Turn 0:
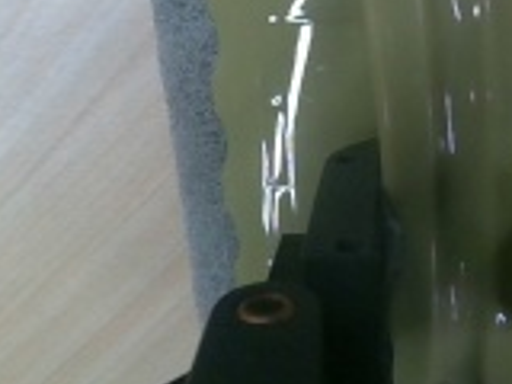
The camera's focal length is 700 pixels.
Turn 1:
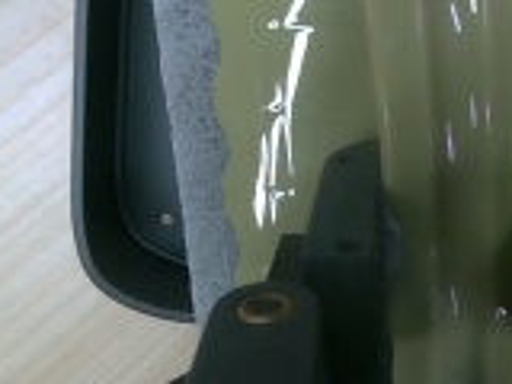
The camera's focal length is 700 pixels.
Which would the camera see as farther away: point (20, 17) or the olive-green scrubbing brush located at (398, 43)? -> Point (20, 17)
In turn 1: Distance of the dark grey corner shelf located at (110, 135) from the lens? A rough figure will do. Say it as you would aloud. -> Twenty-one centimetres
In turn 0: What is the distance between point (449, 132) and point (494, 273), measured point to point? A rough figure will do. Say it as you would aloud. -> Two centimetres
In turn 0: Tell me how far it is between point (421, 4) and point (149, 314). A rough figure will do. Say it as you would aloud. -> Fifteen centimetres
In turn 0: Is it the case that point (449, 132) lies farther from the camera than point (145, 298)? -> No
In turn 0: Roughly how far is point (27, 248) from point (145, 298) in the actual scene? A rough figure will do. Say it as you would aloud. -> Four centimetres
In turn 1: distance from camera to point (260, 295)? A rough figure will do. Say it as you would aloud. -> Seven centimetres
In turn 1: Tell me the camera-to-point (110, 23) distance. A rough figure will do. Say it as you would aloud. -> Twenty centimetres
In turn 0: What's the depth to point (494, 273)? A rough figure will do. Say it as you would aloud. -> Nine centimetres
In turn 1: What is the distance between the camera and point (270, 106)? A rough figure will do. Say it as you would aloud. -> Twelve centimetres
